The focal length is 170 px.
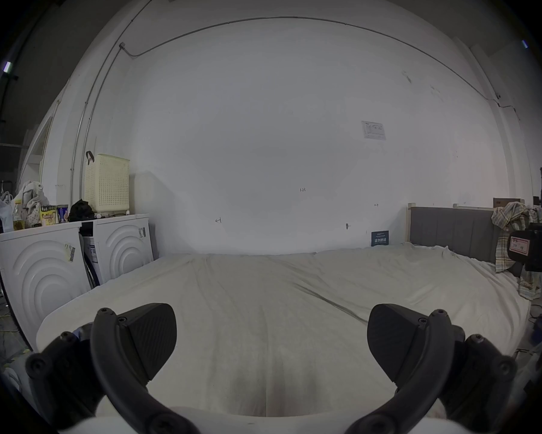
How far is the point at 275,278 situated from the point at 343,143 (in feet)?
3.63

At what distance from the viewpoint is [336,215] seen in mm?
1226

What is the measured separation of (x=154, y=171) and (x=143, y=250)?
2.258 ft

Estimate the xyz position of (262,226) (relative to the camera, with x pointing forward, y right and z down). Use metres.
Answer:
(1.251, -0.065, 0.067)

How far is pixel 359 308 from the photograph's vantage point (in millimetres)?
451

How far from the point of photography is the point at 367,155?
119.0 centimetres

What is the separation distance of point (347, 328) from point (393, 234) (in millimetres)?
1178

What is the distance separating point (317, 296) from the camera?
0.56 metres

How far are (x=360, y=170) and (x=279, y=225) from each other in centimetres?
77.2

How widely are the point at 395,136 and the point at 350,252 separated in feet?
3.67

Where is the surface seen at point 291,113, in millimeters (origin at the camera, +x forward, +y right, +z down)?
(1195, 159, -816)

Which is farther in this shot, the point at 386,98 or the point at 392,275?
the point at 386,98

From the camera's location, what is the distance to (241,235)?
4.138ft

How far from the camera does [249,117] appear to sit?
1.21 m

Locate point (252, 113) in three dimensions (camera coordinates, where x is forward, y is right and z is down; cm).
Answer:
(120.5, -14.5, -82.6)

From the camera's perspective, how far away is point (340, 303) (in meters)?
0.50

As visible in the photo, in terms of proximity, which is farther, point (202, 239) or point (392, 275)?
point (202, 239)

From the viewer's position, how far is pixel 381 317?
68 mm

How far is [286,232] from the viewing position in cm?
124.5

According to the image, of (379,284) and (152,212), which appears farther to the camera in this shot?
(152,212)

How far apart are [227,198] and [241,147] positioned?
15.86 inches
